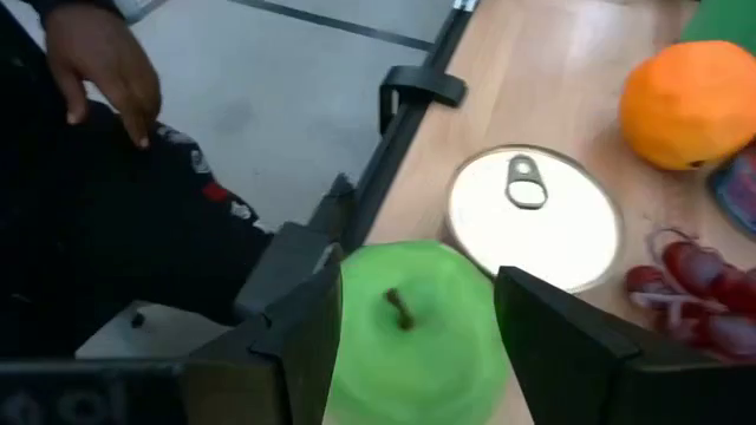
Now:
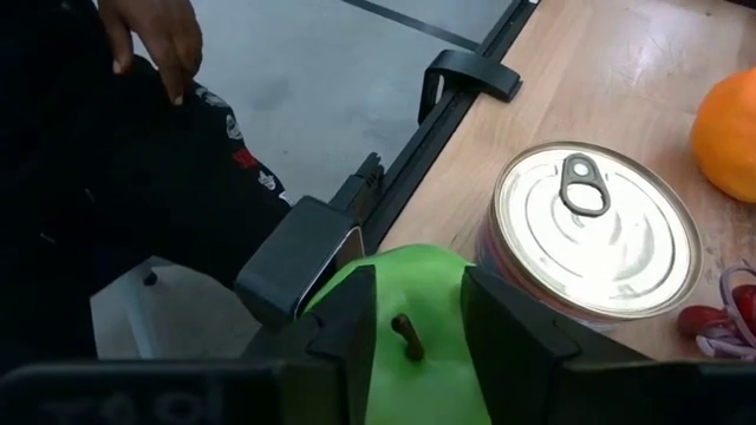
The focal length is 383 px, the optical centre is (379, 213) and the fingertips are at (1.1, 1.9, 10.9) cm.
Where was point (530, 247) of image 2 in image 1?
[482, 242]
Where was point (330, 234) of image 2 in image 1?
[312, 253]
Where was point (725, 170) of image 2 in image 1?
[649, 144]
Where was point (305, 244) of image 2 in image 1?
[292, 266]
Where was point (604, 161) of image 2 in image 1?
[542, 158]
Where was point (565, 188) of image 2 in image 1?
[509, 186]
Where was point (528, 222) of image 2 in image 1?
[479, 220]
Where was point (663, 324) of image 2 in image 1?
[613, 286]
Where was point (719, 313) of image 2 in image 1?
[654, 270]
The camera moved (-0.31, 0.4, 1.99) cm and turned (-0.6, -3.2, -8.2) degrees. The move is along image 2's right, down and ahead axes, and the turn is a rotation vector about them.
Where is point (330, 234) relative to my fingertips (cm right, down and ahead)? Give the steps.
Same point in image 1: (312, 253)
Lens distortion: small
Without the rotation = (312, 253) rotated by (0.6, 3.2, 8.2) degrees = (329, 240)
Parallax in y = 240 - 234 = 6 px, too small to triangulate
Estimated depth ≈ 13.6 cm
Right of the camera = (x - centre x) * depth / focal length = (330 - 379) * 13.6 / 383 = -1.7 cm
Down from the camera = (y - centre y) * depth / focal length = (234 - 213) * 13.6 / 383 = 0.7 cm
From the fingertips = (right, down, depth) - fingertips = (-1.7, 0.7, 13.6) - (1.1, 1.9, 10.9) = (-2.8, -1.2, 2.7) cm
Would closing now pinch that exact spot? no
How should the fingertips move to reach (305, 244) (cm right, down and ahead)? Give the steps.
Same point in image 1: (292, 266)
Lens distortion: small
Without the rotation = (292, 266) rotated by (0.6, 3.2, 8.2) degrees = (308, 250)
Parallax in y = 250 - 244 = 6 px, too small to triangulate
Estimated depth ≈ 13.3 cm
Right of the camera = (x - centre x) * depth / focal length = (305 - 379) * 13.3 / 383 = -2.6 cm
Down from the camera = (y - centre y) * depth / focal length = (244 - 213) * 13.3 / 383 = 1.1 cm
From the fingertips = (right, down, depth) - fingertips = (-2.6, 1.1, 13.3) - (1.1, 1.9, 10.9) = (-3.7, -0.8, 2.4) cm
Would closing now pinch that exact spot? no
